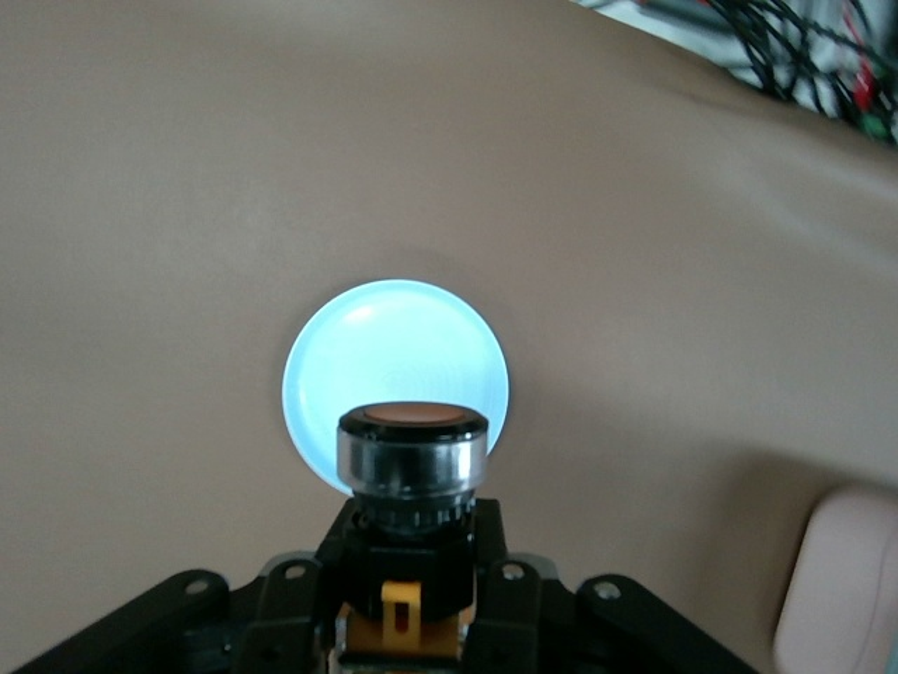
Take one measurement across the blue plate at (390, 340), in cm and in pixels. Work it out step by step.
Actual size ≈ 18.7 cm
Edge pixels: (284, 410), (498, 345)
Size in pixels = √((498 − 284)² + (410 − 345)²) = 224 px
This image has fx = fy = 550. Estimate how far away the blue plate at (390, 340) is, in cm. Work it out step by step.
Depth = focal length × actual size / size in pixels = 550 × 18.7 / 224 = 45.9 cm
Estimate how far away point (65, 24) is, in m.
0.432
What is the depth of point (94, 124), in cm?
43.7
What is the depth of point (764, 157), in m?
0.498
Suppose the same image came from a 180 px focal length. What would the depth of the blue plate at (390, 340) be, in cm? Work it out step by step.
Depth = focal length × actual size / size in pixels = 180 × 18.7 / 224 = 15.0 cm
